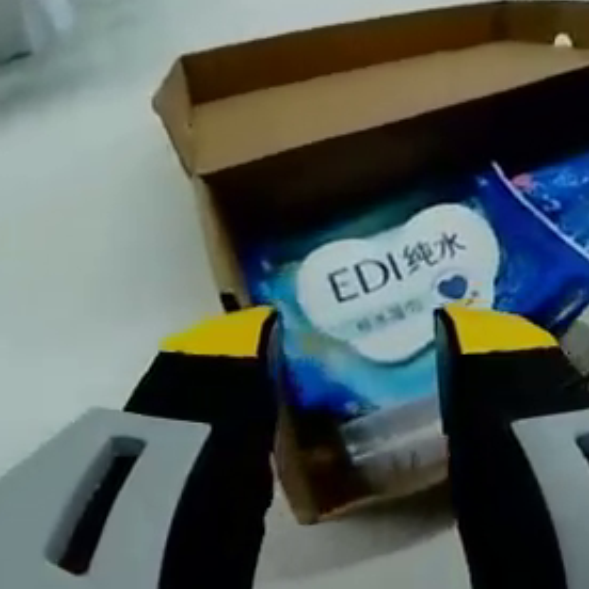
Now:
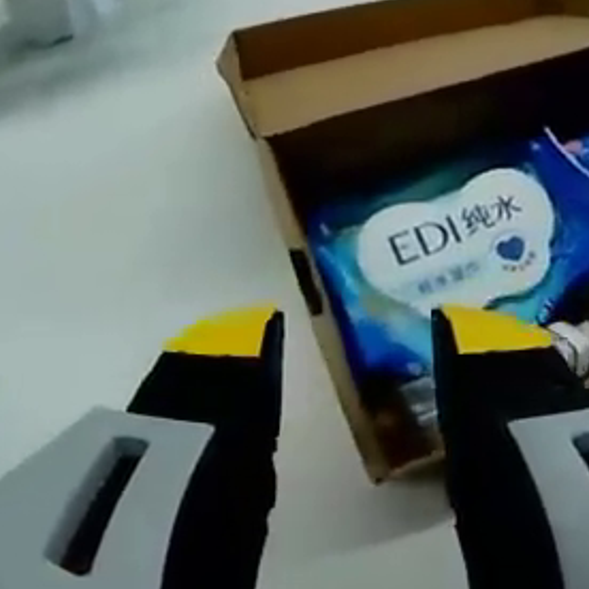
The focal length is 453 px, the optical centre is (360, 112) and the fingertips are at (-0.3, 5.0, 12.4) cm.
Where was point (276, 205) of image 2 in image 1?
[209, 245]
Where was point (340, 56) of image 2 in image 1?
[291, 81]
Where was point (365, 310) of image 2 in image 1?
[303, 349]
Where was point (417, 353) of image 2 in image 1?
[356, 392]
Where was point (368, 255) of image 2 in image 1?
[307, 292]
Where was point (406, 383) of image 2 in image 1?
[344, 422]
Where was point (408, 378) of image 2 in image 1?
[346, 418]
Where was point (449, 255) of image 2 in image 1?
[389, 293]
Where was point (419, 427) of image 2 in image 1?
[354, 467]
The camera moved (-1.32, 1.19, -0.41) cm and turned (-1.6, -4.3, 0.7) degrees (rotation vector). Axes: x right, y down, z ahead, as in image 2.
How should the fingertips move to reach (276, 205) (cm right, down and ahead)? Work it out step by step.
Match in image 1: (209, 245)
Lens distortion: too large to triangulate
Estimated depth ≈ 18.1 cm
Right of the camera ≈ -3.5 cm
Down from the camera ≈ 3.9 cm
From the fingertips = (right, down, depth) - fingertips = (-3.5, 3.9, 18.1) - (-0.3, 5.0, 12.4) = (-3.2, -1.1, 5.7) cm
Between the fingers? no
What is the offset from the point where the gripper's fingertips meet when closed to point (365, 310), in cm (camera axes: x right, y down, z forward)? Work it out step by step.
Match in image 1: (303, 349)
Lens distortion: too large to triangulate
Estimated depth ≈ 19.6 cm
Right of the camera ≈ 0.2 cm
Down from the camera ≈ 9.2 cm
From the fingertips = (right, down, depth) - fingertips = (0.2, 9.2, 19.6) - (-0.3, 5.0, 12.4) = (0.5, 4.2, 7.2) cm
Between the fingers? no
